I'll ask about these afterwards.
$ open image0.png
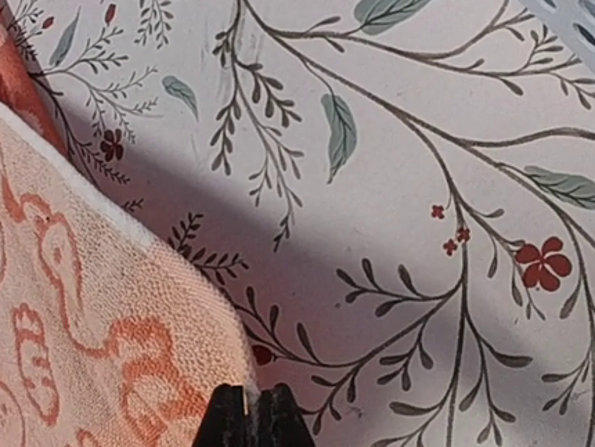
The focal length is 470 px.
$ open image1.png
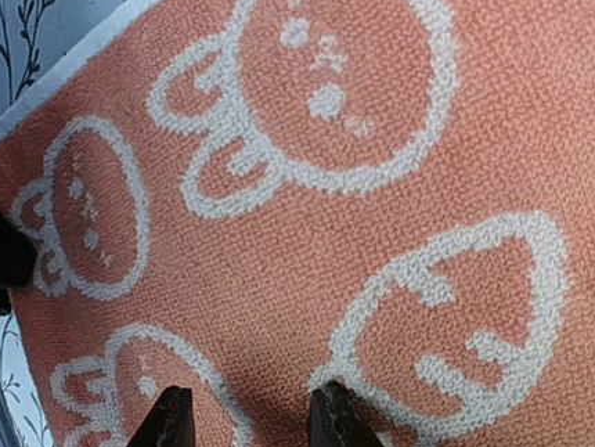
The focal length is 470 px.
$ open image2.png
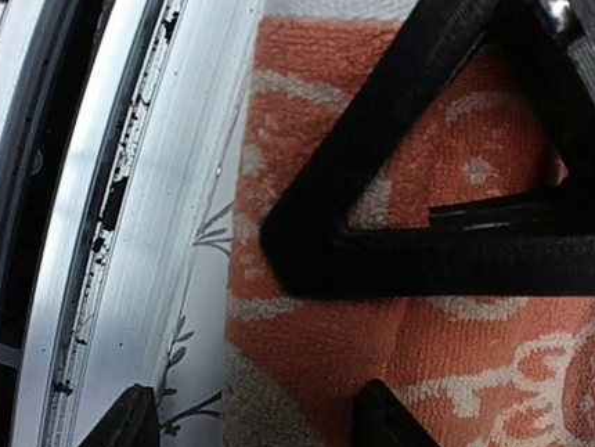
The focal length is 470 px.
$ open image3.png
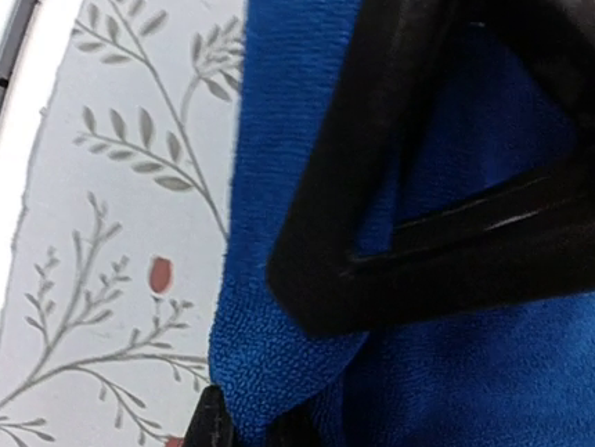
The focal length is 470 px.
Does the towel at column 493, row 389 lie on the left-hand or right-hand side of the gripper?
right

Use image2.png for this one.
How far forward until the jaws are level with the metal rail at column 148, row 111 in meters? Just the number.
0.052

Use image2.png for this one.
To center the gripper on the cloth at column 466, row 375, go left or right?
right

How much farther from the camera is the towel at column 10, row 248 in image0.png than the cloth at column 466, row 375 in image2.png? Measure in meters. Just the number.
0.119

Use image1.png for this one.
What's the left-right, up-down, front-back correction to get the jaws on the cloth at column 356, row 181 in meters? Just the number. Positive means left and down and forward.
-0.018, -0.049, +0.011

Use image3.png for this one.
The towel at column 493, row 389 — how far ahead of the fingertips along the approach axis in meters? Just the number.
0.006

